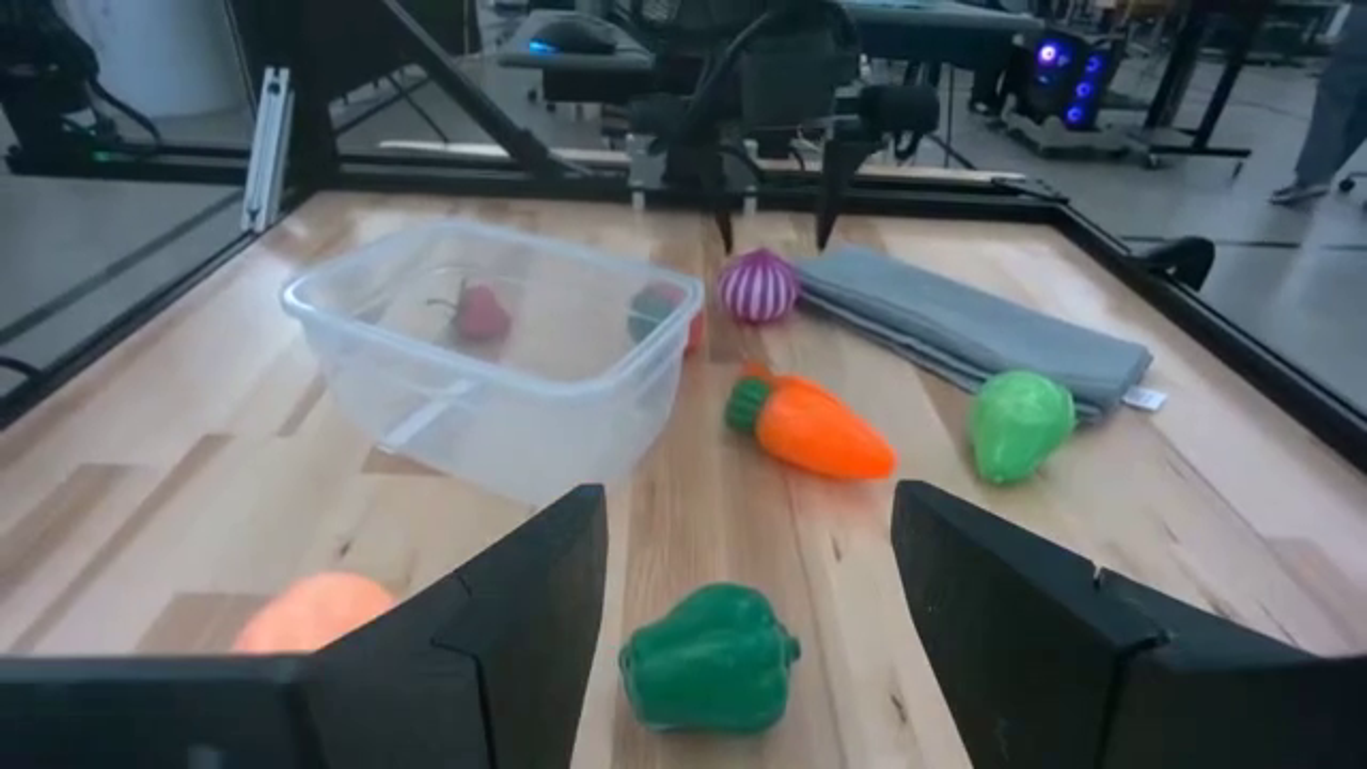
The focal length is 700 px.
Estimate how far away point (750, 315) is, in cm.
47.5
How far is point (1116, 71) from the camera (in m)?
4.046
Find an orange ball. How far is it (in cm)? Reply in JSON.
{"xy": [330, 601], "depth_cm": 22.0}
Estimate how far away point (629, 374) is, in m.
0.271
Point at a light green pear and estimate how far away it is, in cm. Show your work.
Position in the image: (1022, 417)
Edges: (1014, 373), (1030, 474)
Size in the image = √((1030 - 1014)² + (474 - 373)²) = 102 px
Real size ≈ 5.2 cm
Distance = focal length × real size / size in the image = 700 × 5.2 / 102 = 35.7 cm
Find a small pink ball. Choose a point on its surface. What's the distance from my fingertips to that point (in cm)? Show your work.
Where the fingertips would meet: pixel (752, 508), depth ≈ 10.9 cm
Small pink ball: pixel (757, 285), depth ≈ 46.8 cm
Ahead = object depth - fingertip depth = 46.8 - 10.9 = 35.9 cm
Right of the fingertips ≈ 3.8 cm
Down from the fingertips ≈ -8.9 cm
Straight-line distance = √(ahead² + right² + down²) = √(35.9² + 3.8² + (-8.9)²) = 37.2 cm
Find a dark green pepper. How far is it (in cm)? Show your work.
Position in the image: (705, 663)
Edges: (620, 657), (797, 657)
Size in the image = 797 - 620 = 177 px
Real size ≈ 5.8 cm
Distance = focal length × real size / size in the image = 700 × 5.8 / 177 = 22.9 cm
